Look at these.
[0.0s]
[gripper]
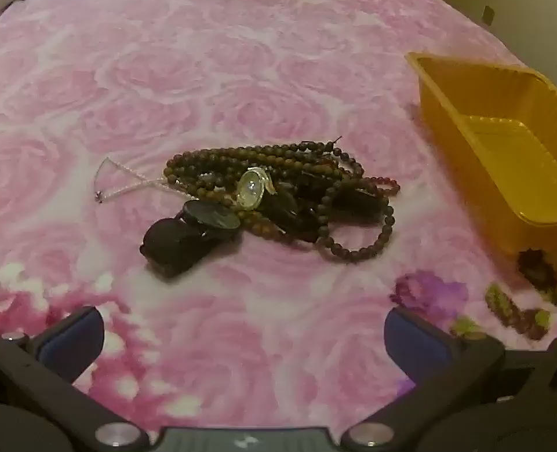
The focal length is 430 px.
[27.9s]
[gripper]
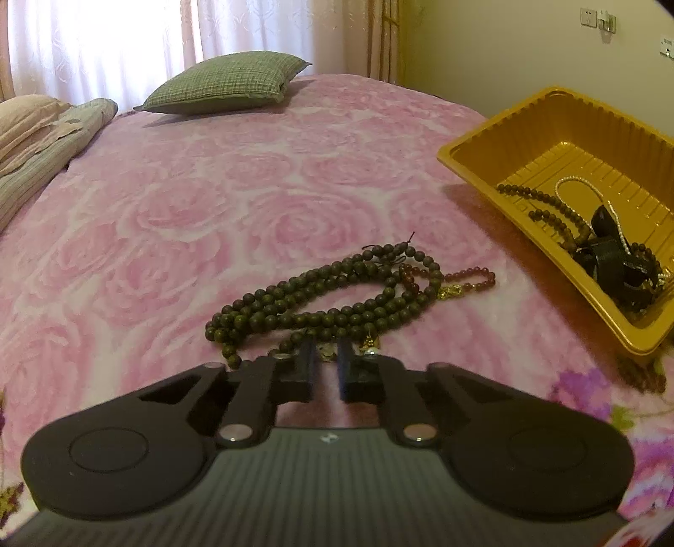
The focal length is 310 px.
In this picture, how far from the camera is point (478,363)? Around 0.153 meters
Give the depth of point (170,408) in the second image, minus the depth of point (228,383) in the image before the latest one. -0.155 meters
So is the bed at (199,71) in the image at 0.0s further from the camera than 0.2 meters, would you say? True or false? True
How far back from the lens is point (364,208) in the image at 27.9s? Around 0.286 meters
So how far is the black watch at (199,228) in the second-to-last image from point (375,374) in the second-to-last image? Around 0.141 meters
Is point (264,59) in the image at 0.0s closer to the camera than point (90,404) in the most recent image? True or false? False
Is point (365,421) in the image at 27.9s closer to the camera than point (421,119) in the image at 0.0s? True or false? True
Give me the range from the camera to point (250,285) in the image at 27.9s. Around 0.208 meters
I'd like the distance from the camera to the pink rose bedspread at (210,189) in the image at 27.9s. Around 0.337 meters
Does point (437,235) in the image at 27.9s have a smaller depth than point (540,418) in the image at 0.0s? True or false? False
